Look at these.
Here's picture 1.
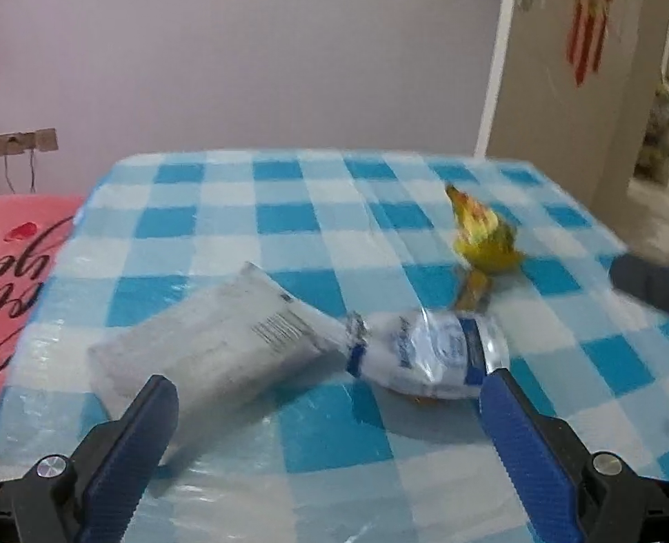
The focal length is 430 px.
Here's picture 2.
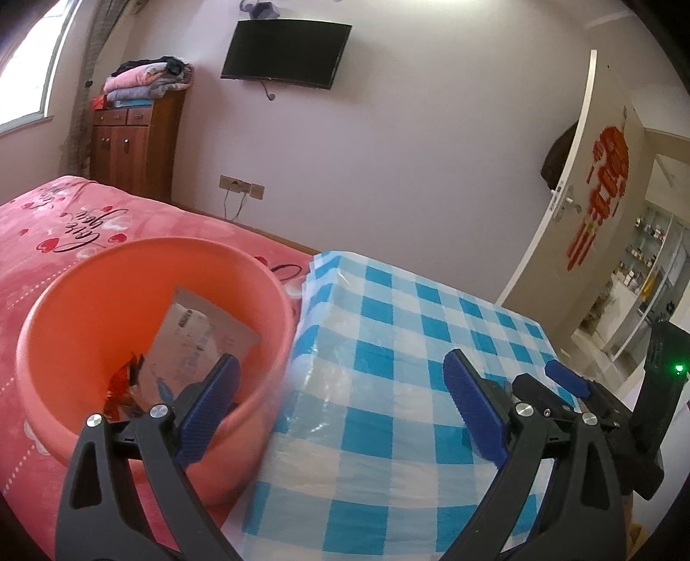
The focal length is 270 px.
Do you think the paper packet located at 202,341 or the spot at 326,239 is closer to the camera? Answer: The paper packet located at 202,341
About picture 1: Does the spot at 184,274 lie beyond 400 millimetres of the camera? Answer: No
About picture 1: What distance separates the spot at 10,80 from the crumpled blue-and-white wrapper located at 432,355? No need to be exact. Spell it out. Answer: One thousand seven hundred seventy-nine millimetres
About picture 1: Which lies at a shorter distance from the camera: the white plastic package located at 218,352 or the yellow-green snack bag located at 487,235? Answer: The white plastic package
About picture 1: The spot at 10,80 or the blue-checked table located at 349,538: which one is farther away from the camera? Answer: The spot at 10,80
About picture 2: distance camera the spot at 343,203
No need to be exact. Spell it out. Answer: One thousand five hundred thirty millimetres
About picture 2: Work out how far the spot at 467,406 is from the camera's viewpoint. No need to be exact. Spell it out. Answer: Eighty-five millimetres
